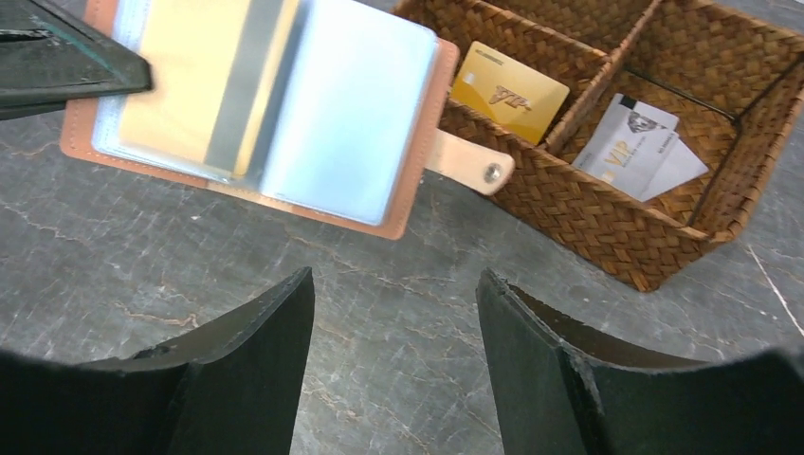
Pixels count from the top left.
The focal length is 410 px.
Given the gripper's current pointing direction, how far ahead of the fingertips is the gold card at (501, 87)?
The gold card at (501, 87): 21.3cm.
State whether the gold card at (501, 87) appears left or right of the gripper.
My answer: right.
